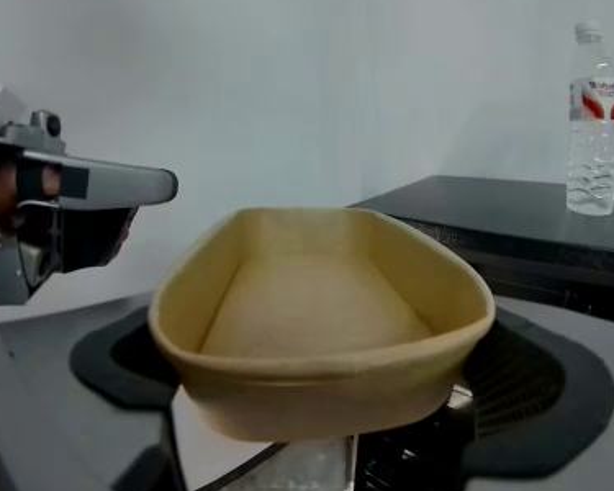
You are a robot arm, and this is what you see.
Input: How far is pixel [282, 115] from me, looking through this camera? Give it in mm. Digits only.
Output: 560
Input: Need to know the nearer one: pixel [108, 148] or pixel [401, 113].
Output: pixel [108, 148]
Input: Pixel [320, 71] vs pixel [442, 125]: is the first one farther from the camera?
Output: Yes.
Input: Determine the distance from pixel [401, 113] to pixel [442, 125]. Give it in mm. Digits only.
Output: 109
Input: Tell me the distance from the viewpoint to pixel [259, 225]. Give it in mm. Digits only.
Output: 187
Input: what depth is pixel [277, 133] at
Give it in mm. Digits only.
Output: 569
